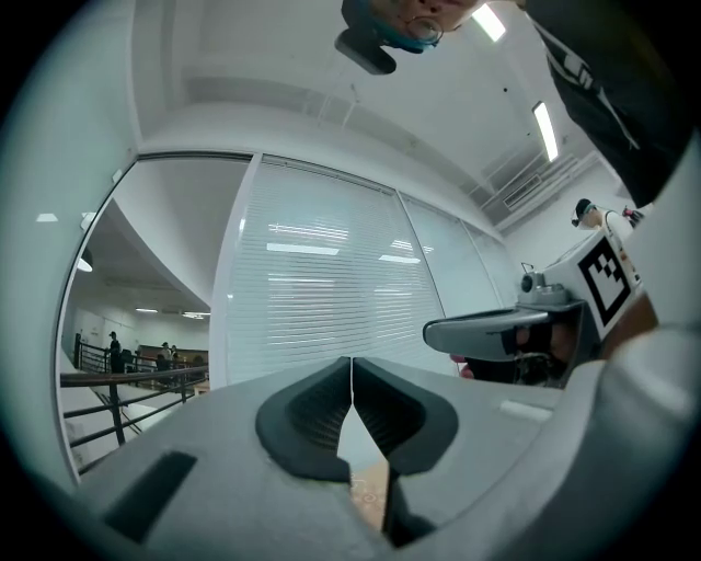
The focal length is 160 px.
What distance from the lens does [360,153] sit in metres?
1.364

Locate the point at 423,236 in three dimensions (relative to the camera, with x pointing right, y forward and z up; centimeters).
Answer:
(54.7, 117.8, 32.5)

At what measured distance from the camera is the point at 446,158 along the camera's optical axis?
1.951 m

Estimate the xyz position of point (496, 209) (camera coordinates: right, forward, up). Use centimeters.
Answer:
(323.1, 281.7, 153.8)

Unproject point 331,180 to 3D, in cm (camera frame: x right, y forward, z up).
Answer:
(-13.5, 101.8, 66.8)

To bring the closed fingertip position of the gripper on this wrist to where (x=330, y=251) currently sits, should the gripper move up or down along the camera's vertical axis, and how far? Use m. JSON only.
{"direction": "up", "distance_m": 0.181}

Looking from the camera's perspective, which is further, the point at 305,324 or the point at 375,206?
the point at 375,206

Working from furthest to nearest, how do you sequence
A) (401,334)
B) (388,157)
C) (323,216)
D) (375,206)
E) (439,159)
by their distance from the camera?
(439,159) > (388,157) > (375,206) > (323,216) > (401,334)

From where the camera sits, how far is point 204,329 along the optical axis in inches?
120.92

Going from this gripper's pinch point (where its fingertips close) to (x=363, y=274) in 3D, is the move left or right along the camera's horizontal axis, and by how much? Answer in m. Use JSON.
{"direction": "right", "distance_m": 0.048}

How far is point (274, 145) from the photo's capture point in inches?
35.57

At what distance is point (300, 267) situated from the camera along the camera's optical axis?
663 mm

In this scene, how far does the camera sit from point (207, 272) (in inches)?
83.26

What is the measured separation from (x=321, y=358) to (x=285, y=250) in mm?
456

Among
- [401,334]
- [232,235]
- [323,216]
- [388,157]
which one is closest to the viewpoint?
[232,235]

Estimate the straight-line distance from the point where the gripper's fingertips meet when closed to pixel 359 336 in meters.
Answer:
0.563

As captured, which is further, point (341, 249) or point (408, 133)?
point (408, 133)

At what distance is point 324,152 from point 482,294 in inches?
71.09

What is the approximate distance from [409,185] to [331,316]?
1527 millimetres

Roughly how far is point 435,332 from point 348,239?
0.757 meters

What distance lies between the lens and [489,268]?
159.8 cm

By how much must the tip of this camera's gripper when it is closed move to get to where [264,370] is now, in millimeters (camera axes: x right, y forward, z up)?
(-286, 344, -242)

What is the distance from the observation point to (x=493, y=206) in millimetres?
2763

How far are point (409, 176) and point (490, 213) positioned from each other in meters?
2.832

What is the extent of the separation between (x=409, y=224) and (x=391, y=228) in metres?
0.219

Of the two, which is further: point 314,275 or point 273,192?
point 273,192

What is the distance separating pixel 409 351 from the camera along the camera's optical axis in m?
0.704
